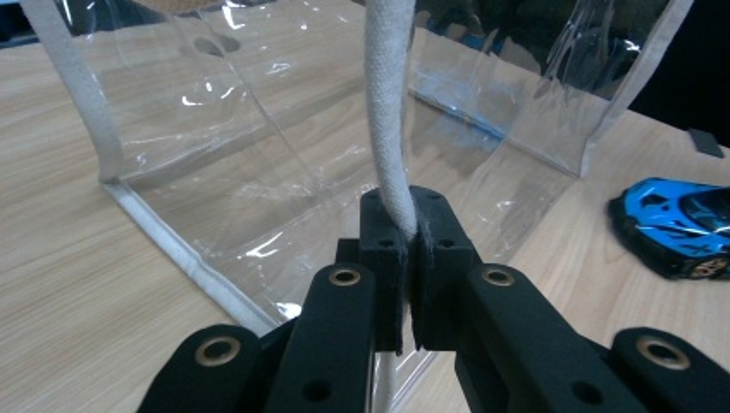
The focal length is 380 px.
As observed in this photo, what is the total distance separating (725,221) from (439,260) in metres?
0.241

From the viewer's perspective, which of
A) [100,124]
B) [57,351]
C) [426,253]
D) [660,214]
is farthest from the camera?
[660,214]

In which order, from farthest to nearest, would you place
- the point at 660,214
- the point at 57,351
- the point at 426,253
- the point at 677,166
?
the point at 677,166 > the point at 660,214 > the point at 57,351 > the point at 426,253

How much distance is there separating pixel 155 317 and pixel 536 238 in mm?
209

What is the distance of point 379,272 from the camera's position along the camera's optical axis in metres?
0.079

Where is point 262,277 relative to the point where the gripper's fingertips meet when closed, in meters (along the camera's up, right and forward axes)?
(-0.028, -0.061, 0.074)

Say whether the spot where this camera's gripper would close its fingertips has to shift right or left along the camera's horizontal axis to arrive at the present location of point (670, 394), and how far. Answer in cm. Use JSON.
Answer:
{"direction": "right", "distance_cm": 3.1}

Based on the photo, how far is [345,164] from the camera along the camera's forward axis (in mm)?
261

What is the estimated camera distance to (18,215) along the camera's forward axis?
199mm

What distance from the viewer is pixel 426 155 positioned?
10.97 inches

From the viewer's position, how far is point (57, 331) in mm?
158

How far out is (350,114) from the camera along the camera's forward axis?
1.014 ft

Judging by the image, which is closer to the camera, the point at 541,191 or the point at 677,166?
the point at 541,191

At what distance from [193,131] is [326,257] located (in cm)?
14.9

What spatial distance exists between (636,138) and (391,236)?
13.58 inches

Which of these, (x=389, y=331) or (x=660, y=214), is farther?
(x=660, y=214)

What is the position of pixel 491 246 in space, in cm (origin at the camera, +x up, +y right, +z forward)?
(-2.3, 7.4, 21.8)

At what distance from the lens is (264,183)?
238 millimetres

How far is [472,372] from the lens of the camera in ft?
0.239

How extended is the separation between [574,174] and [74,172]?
0.339 meters

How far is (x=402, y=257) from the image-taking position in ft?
0.264

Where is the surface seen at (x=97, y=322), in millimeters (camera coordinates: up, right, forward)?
(-51, -117, 162)

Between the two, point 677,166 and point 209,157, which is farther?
point 677,166

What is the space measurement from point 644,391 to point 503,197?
0.687 feet

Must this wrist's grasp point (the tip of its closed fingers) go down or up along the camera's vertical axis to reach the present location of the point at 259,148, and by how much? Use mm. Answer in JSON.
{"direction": "up", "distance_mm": 48}

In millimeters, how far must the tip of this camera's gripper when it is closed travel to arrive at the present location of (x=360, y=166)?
153

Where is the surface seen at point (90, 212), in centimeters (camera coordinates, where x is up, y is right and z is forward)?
(-0.3, -15.3, 20.6)
